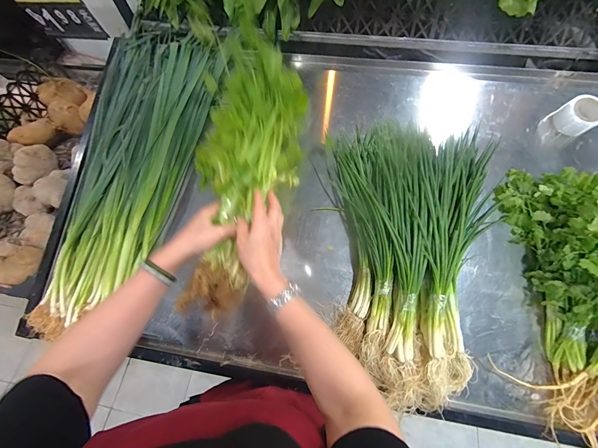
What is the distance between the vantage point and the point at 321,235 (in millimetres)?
556

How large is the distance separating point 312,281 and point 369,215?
17.1 cm

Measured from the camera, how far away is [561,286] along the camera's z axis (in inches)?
17.75

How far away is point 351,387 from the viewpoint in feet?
0.94

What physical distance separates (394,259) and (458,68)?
0.49 meters

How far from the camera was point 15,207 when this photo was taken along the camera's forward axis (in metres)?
0.66

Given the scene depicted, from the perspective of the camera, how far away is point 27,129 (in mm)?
692

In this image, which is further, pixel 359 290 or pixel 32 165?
pixel 32 165

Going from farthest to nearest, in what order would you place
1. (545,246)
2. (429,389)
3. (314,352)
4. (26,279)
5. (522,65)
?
(522,65) → (26,279) → (545,246) → (429,389) → (314,352)

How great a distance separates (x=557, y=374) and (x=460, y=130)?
479 mm

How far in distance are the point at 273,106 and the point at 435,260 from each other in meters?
0.39

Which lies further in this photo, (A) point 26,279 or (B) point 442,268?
(A) point 26,279

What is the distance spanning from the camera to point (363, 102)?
60.3 centimetres

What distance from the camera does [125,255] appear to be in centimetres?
54.3

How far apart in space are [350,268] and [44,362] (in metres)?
0.46

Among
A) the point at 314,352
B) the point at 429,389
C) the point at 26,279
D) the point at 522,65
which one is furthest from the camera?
the point at 522,65

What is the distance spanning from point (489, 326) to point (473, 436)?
90.7 cm

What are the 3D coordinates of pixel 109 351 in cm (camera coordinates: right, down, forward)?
(-22.9, 15.4, 32.5)

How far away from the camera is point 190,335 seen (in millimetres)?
537

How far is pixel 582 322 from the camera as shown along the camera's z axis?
442 millimetres

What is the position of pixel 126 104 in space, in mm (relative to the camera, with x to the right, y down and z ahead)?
(-390, -269, 607)

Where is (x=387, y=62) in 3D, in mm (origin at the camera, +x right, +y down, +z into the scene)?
(204, -373, 618)
